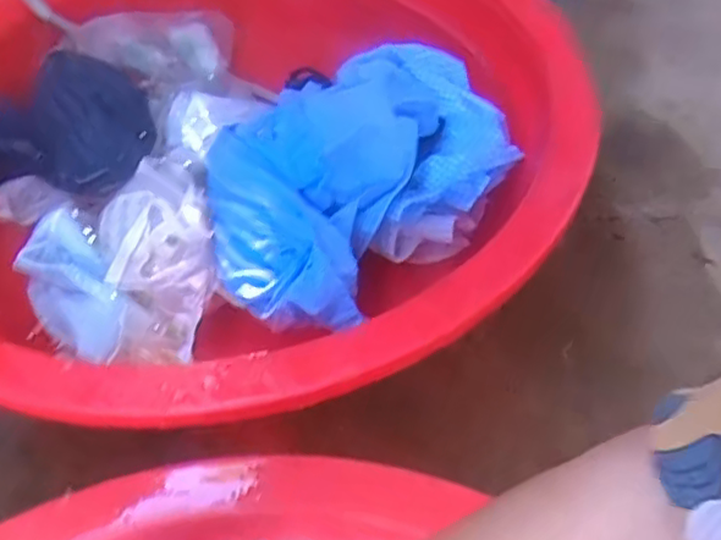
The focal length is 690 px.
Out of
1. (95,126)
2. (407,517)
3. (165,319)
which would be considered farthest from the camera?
(95,126)

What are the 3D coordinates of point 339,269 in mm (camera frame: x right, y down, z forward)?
(-18, -1, 588)

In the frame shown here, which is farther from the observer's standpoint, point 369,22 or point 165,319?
point 369,22

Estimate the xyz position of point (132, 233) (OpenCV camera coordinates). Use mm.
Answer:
(-210, -33, 633)

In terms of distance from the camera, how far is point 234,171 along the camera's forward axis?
0.650m

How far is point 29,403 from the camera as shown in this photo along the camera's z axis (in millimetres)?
468

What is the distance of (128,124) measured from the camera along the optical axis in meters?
0.739

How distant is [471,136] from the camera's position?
713 millimetres

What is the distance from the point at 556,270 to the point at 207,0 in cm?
63.5

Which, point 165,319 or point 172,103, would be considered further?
point 172,103

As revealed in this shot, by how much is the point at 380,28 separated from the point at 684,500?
821 mm

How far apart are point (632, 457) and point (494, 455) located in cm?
35.2

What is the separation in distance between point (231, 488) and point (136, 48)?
0.606 metres

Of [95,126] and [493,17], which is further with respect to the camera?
[493,17]

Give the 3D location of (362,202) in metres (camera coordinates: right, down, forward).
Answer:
(0.002, -0.065, 0.656)

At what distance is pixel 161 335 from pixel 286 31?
0.582m

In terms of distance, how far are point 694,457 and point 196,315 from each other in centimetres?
42.4

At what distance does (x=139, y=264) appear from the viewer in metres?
0.608

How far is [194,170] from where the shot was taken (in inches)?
27.10

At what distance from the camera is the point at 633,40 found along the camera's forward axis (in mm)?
1139

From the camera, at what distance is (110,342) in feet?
1.889

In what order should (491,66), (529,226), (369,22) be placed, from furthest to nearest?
(369,22), (491,66), (529,226)

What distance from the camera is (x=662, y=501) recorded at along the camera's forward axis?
259mm
